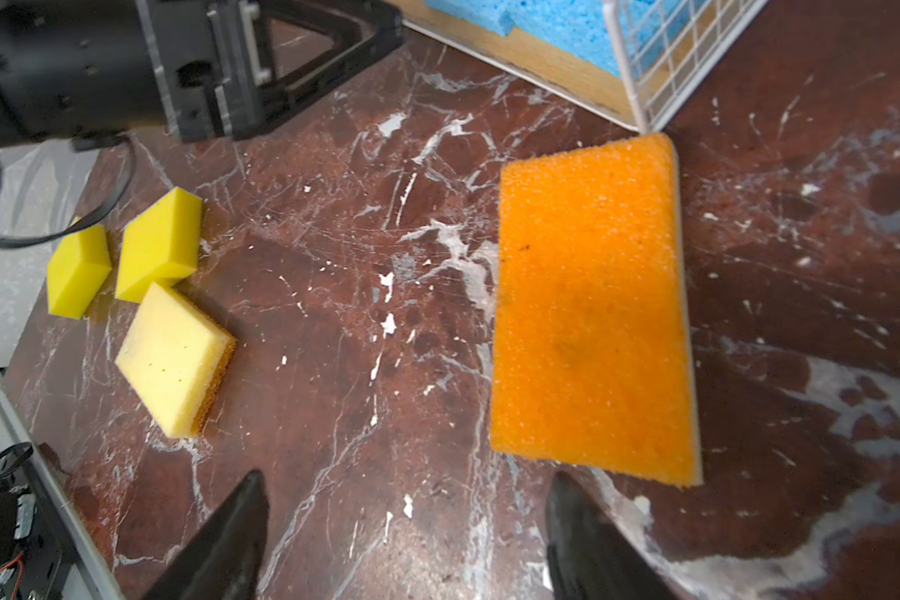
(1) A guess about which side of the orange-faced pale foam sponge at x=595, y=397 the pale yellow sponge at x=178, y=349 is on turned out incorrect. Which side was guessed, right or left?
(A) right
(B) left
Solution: A
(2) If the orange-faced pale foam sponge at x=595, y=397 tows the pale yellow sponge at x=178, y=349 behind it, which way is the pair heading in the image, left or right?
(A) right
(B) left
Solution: A
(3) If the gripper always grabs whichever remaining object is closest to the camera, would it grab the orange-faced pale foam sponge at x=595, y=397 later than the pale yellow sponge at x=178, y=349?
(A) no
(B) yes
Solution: A
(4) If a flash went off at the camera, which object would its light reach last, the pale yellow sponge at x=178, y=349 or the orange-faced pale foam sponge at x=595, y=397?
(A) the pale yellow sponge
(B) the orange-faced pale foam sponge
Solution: A
